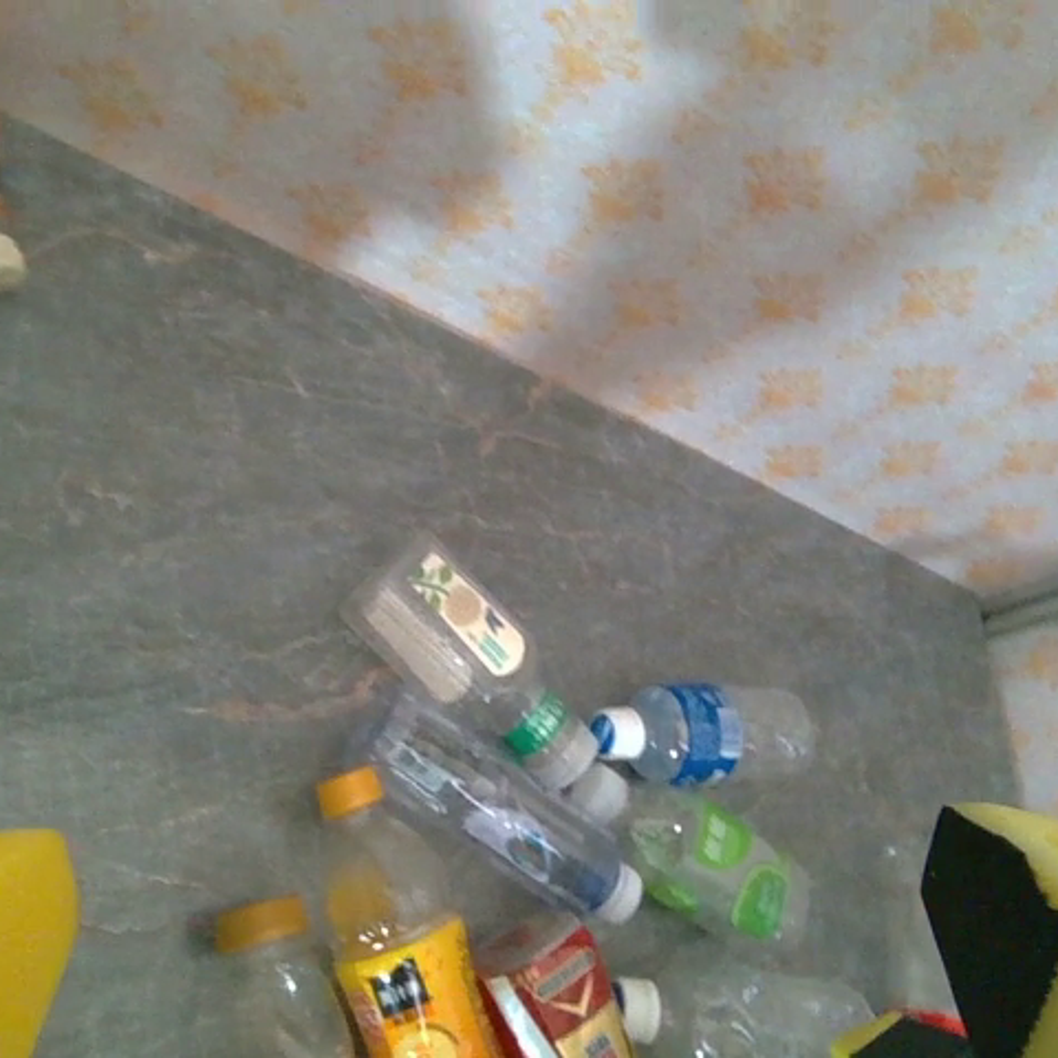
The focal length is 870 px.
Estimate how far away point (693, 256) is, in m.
0.567
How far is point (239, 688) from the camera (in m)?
0.449
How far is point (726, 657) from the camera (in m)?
0.654
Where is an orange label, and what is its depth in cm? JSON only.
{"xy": [415, 1001], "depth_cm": 37.8}
